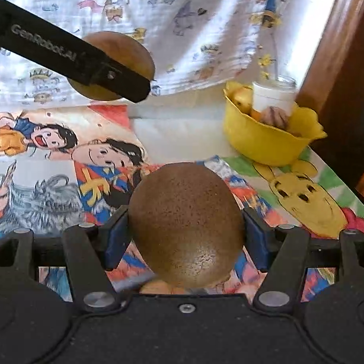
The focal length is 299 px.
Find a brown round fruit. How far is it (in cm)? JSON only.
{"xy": [185, 223], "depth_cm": 11.3}
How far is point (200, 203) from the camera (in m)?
0.118
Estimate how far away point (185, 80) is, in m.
0.543
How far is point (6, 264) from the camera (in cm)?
6.9
